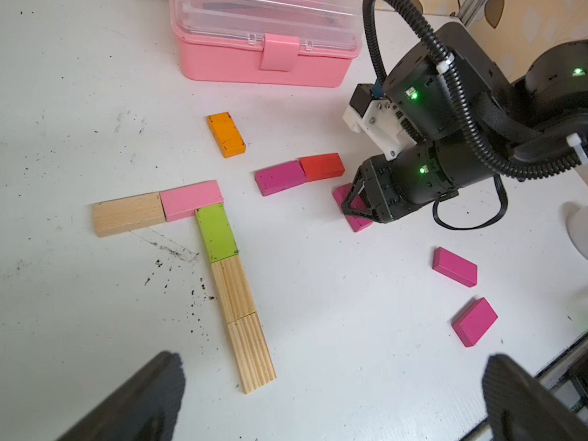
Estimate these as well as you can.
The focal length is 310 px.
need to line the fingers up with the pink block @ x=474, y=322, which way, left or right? right
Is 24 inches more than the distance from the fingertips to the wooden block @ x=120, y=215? yes
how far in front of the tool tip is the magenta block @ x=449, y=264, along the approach about 266 millimeters
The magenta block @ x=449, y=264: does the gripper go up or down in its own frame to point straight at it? down
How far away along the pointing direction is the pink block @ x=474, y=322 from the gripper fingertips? about 212 millimeters
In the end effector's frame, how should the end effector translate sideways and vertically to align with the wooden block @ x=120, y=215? left by 214 millimeters and down by 71 millimeters
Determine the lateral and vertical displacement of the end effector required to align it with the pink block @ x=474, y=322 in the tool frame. right by 172 millimeters and down by 220 millimeters
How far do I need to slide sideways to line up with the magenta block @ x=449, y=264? right by 152 millimeters
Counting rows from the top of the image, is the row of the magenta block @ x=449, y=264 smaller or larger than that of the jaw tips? smaller
